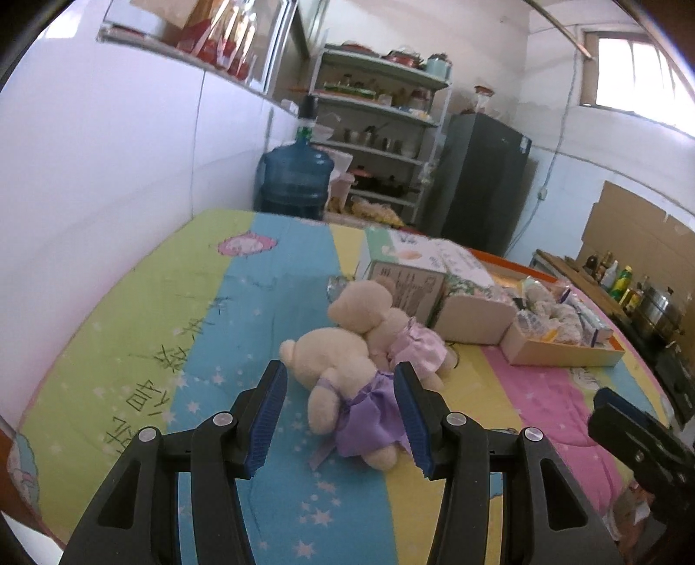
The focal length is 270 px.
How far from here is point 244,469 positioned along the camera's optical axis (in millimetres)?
61

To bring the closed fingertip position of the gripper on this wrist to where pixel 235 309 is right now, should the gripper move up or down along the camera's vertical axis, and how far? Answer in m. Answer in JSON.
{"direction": "up", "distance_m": 0.025}

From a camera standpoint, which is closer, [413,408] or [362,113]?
[413,408]

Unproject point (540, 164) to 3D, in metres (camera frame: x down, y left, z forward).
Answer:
(-1.120, -1.654, 1.585)

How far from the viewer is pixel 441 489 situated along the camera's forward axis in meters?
0.123

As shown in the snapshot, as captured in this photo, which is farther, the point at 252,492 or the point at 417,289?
the point at 417,289

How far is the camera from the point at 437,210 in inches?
78.85

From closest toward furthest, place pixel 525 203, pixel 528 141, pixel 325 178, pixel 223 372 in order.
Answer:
pixel 223 372
pixel 325 178
pixel 528 141
pixel 525 203

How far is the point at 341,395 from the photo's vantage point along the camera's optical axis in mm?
141

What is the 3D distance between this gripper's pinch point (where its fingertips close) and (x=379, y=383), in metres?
0.026

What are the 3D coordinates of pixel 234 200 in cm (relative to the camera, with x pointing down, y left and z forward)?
(-26.6, 29.6, 66.1)

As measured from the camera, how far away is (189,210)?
1.313ft

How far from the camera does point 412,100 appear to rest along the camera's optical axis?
1.730 metres

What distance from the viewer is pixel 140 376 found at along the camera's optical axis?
5.59 inches

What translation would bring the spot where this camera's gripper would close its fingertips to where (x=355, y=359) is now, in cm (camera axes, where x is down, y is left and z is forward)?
(0.2, -0.8, 2.5)

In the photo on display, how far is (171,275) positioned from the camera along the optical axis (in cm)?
24.4

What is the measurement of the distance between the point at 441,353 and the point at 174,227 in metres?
0.414

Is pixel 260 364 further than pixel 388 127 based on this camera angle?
No

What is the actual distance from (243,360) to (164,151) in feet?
1.035

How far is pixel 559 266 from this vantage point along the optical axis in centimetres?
100.2

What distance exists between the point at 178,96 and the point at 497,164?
2.094 m

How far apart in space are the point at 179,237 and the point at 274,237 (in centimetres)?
14.1

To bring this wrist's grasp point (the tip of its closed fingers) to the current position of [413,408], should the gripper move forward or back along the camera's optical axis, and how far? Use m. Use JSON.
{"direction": "back", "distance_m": 0.045}

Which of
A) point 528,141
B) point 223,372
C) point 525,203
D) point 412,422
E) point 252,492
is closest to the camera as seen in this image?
point 412,422

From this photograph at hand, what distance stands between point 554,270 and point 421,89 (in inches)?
70.60

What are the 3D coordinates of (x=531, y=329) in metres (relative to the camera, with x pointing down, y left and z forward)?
(0.035, -0.211, 0.246)

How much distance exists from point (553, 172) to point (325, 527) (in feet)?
7.936
